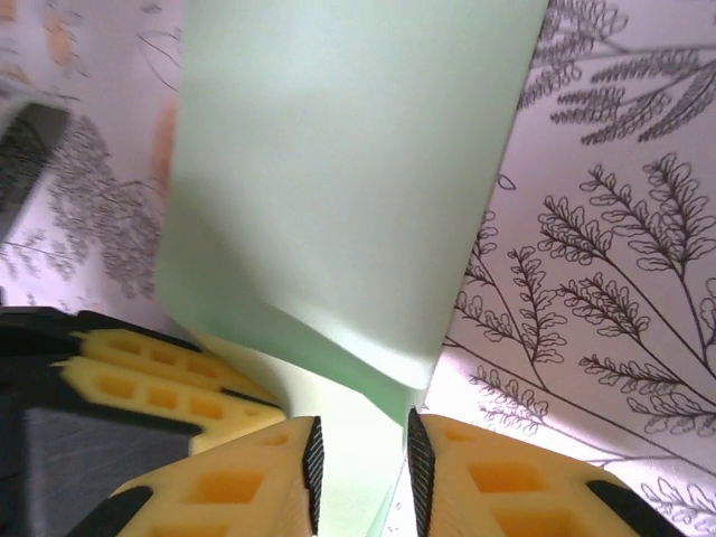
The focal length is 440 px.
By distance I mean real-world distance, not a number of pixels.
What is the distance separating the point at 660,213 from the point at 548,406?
0.05 meters

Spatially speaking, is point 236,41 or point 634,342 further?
point 236,41

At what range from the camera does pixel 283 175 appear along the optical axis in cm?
12.0

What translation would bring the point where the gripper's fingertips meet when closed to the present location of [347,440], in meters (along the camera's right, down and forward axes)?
(-0.005, 0.016, 0.037)

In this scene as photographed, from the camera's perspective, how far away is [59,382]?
0.10 meters

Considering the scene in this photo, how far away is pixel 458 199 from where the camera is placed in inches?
3.86

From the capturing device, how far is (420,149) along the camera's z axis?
0.10m

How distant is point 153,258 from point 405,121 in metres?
0.11

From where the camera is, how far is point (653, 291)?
0.274ft

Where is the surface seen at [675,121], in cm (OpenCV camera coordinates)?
(5.5, -2.6, 7.6)

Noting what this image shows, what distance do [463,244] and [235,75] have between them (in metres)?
0.08

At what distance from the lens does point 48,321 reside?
12.3 cm

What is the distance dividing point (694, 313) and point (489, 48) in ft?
0.21

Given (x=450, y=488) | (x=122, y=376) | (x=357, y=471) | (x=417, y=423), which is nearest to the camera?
(x=450, y=488)

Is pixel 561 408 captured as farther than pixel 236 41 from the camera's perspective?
No

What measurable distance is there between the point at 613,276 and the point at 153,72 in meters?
0.14

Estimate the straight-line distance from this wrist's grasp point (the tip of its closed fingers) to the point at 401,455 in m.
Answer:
0.04

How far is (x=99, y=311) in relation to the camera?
0.601 feet

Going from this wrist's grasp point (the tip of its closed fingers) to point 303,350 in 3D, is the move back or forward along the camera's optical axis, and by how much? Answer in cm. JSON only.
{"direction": "forward", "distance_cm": 3.8}

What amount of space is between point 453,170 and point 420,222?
1.4 cm

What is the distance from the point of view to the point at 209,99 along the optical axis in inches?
4.99

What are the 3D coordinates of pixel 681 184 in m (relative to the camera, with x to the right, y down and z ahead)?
(0.058, -0.015, 0.078)

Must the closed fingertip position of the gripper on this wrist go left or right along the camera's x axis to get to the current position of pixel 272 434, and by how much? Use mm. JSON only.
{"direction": "left", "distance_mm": 17}

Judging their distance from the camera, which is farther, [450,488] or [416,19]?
[416,19]

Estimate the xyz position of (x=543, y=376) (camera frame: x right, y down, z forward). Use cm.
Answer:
(4.1, 2.4, 9.8)

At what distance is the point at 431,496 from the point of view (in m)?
0.07

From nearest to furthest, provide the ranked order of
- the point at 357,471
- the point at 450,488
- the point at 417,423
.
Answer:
the point at 450,488 → the point at 417,423 → the point at 357,471
